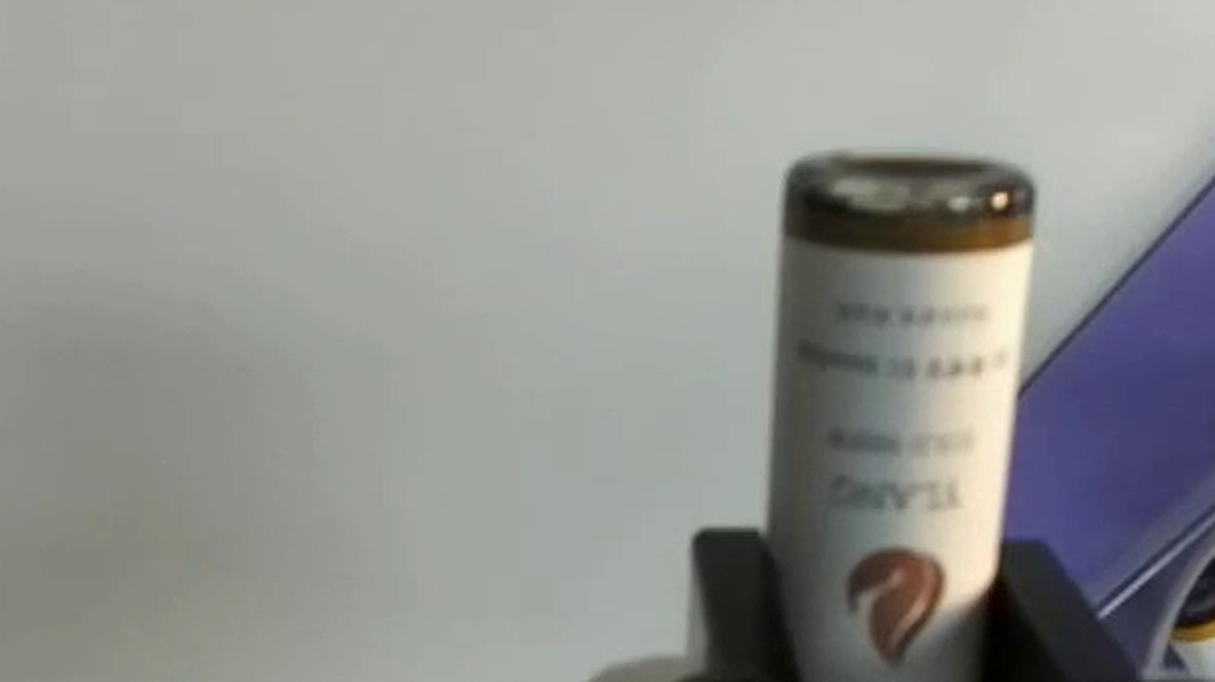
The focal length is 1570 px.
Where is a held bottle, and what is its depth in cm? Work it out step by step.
Position in the image: (897, 413)
Opposite edges: (769, 506), (1004, 524)
Size in the image = √((1004 − 769)² + (524 − 506)²) = 236 px
Actual size ≈ 2.3 cm
Depth = focal length × actual size ÷ size in the image = 1570 × 2.3 ÷ 236 = 15.3 cm
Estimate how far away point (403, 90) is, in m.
0.307
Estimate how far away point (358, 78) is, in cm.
30.8
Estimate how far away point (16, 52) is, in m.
0.315
